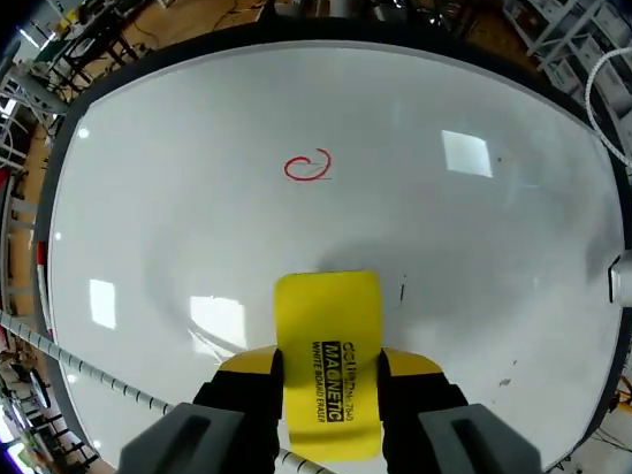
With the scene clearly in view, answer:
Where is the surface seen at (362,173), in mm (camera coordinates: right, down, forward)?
(33, -46, 168)

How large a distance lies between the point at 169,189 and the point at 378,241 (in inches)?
6.80

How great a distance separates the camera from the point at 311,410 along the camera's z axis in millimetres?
99

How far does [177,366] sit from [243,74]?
0.268 meters

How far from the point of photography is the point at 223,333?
0.523 feet

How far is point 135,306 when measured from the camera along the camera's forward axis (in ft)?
0.543

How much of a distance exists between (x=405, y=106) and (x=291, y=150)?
103 millimetres

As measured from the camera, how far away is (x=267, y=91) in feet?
0.599

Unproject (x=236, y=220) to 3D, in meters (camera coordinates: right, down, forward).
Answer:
(-0.057, -0.012, 0.169)

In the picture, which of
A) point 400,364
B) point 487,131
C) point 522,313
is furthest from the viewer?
point 487,131

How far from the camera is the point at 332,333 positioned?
10.7cm

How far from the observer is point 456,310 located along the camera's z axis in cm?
15.1

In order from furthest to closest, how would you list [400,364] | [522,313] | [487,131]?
1. [487,131]
2. [522,313]
3. [400,364]

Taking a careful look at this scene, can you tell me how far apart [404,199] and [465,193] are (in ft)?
0.176

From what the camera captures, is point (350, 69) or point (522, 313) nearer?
point (522, 313)

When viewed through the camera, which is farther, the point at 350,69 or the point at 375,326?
the point at 350,69

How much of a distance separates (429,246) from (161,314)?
21.6 cm

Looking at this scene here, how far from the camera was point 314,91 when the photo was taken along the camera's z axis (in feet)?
0.589

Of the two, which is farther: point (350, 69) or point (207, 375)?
point (350, 69)

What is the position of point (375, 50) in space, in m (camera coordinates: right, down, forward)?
(0.056, -0.188, 0.184)

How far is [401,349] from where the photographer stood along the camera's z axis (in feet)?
0.495

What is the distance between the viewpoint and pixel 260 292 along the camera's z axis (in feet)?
0.530

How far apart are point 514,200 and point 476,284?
8.6 centimetres
